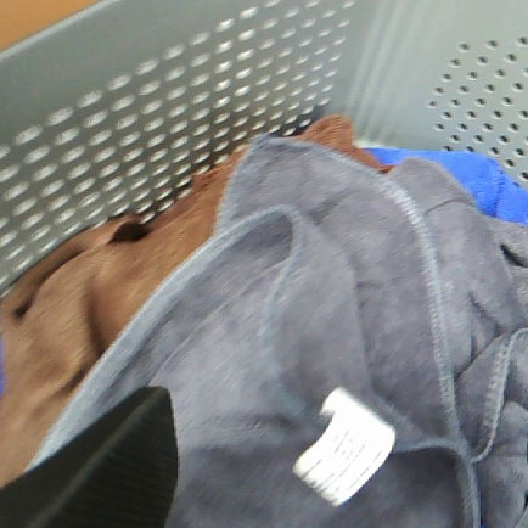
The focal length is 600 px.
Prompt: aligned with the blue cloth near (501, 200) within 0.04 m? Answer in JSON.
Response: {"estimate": false}

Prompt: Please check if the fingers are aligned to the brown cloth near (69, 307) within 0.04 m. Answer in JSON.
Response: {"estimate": false}

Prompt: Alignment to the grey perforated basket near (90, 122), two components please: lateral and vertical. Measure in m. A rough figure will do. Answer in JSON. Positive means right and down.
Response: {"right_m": -0.08, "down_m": -0.05}

